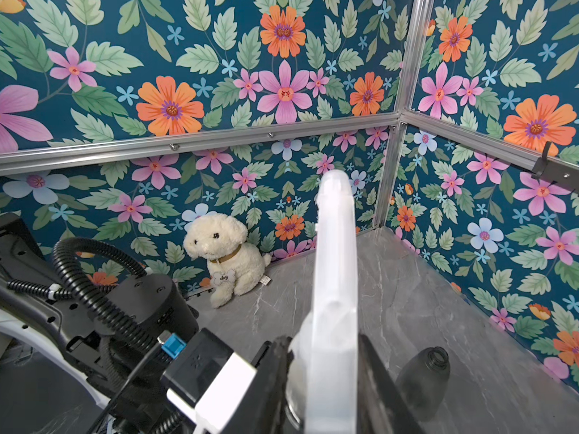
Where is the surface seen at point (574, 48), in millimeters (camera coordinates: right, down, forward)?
(493, -272, 364)

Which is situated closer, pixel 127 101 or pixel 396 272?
pixel 127 101

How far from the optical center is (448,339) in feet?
1.87

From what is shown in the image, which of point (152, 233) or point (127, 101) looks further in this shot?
point (152, 233)

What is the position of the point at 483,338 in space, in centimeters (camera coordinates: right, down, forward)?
(48.2, 28.2, 56.3)

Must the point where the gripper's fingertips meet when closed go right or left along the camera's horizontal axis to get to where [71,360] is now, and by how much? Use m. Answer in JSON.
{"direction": "left", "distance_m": 0.206}

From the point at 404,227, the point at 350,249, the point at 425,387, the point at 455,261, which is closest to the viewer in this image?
the point at 350,249

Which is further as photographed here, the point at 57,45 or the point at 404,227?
the point at 404,227

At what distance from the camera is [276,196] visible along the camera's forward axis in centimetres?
72.9

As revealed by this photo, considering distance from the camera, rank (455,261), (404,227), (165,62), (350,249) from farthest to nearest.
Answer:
(404,227), (455,261), (165,62), (350,249)

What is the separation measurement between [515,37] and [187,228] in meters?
0.84

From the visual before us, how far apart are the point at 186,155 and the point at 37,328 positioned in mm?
388

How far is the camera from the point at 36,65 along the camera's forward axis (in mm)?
427

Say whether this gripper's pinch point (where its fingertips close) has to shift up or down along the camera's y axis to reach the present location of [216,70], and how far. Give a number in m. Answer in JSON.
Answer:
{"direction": "up", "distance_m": 0.332}

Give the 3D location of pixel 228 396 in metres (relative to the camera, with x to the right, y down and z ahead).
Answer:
(-0.032, 0.089, 0.136)

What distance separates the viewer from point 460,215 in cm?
63.0

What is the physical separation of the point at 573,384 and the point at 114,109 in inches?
42.31

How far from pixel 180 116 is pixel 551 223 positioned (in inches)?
31.50

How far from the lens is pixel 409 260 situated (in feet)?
2.56

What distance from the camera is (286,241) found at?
2.719ft

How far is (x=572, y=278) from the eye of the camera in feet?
1.44

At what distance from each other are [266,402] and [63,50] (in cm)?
58.9

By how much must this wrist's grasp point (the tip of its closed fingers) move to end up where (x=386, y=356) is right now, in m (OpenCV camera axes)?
(0.217, 0.252, 0.456)

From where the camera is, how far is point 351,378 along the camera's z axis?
0.08 metres

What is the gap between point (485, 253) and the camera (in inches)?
23.23

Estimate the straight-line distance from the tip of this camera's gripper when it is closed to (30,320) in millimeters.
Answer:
320

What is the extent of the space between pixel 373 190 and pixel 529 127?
1.544 feet
